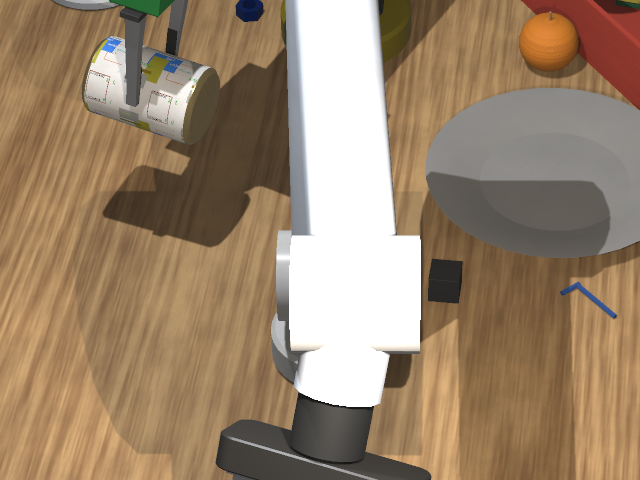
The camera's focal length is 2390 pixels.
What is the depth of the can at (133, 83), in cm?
221.3
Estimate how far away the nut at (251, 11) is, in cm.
256.7
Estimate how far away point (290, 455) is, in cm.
163.0
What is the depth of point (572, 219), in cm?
230.2
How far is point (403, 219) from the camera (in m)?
2.313
